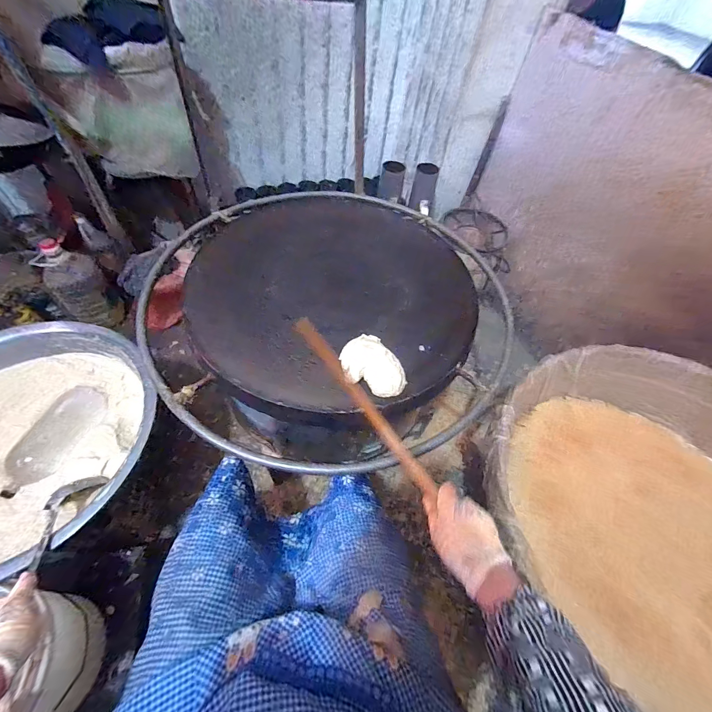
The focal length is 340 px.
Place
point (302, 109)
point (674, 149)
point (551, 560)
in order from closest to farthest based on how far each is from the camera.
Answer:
point (551, 560) < point (674, 149) < point (302, 109)

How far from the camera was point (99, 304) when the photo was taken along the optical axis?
3.951 feet

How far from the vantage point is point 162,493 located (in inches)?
35.73

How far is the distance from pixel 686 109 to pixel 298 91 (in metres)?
1.234

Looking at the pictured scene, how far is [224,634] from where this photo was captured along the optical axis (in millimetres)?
418

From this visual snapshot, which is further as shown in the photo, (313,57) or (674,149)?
(313,57)

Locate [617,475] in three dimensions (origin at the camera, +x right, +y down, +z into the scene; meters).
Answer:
(0.619, 0.283, 0.795)

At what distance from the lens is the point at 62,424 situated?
723 millimetres

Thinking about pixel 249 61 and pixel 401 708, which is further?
pixel 249 61

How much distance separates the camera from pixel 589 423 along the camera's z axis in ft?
2.771

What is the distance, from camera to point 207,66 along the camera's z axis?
1.160m

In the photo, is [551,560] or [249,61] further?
[249,61]

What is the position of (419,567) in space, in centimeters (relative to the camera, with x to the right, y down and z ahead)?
(17.1, 57.2, 90.6)

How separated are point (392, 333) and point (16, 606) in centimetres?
67.7

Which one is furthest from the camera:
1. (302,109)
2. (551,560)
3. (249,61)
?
(302,109)

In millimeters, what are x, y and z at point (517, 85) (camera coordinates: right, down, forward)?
(548, -916, 1135)

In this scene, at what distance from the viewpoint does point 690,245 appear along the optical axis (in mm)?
855

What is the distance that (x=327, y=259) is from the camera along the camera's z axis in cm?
77.6

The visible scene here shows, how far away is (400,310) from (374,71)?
1262 mm

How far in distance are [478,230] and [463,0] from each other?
67.9 centimetres

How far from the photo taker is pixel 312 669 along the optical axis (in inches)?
15.66

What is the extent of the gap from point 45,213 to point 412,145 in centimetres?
144.2

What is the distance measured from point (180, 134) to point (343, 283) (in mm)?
835
